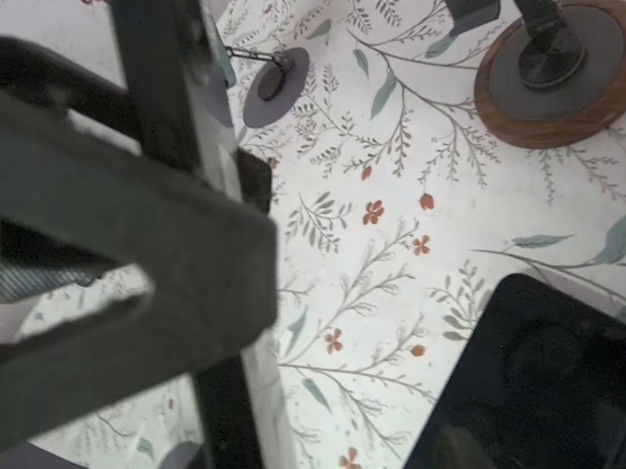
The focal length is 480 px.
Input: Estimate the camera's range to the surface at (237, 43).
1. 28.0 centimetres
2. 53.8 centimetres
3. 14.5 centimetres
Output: 2
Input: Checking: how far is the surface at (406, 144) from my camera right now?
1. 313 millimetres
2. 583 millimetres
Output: 1
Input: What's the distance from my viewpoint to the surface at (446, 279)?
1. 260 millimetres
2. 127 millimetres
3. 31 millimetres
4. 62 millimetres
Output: 1
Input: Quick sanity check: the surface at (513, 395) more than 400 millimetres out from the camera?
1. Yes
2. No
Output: 2
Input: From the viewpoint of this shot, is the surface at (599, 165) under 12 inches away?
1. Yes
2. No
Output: 1
